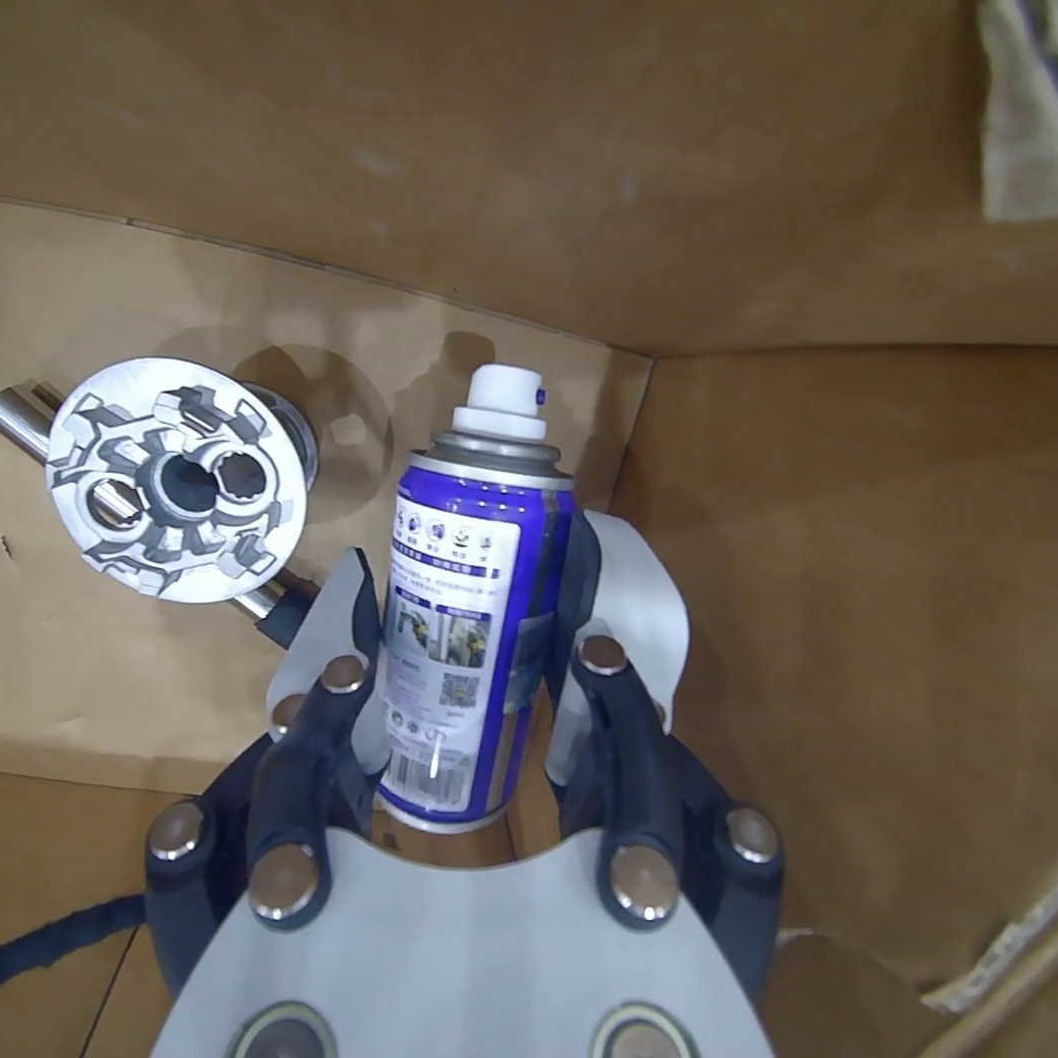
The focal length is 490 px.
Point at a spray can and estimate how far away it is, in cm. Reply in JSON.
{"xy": [485, 505], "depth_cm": 10.3}
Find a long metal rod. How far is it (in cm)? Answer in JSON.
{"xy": [17, 413], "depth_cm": 13.2}
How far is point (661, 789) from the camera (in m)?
0.065
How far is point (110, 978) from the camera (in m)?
0.141
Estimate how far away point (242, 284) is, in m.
0.140
